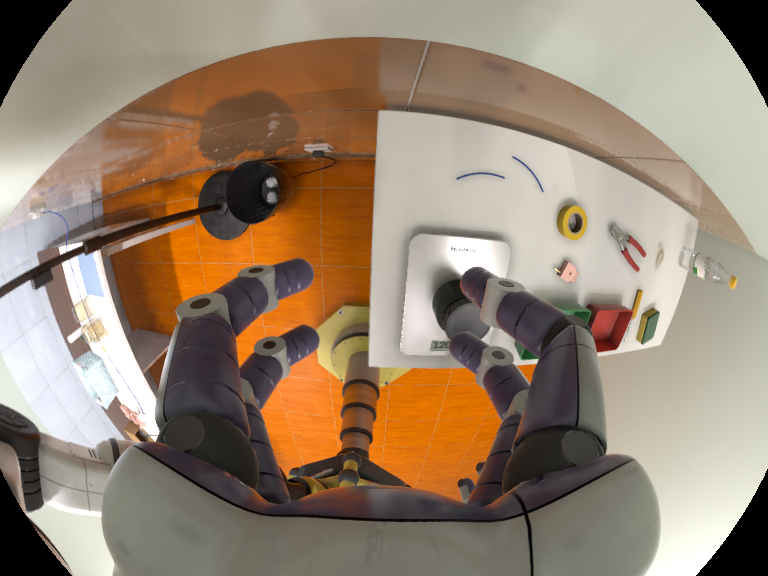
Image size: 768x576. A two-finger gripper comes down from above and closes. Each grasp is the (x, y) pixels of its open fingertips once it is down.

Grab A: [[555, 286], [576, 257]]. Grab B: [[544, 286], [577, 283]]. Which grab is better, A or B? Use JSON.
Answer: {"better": "A", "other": "slips"}

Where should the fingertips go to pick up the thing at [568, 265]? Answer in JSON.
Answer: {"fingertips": [[556, 282], [571, 258]]}

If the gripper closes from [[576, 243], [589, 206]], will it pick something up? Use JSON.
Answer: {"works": false, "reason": "slips"}

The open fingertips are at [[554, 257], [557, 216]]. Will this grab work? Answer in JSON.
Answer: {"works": false, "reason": "finger_hits_object"}

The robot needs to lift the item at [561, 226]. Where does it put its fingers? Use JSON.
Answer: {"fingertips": [[565, 243], [574, 199]]}

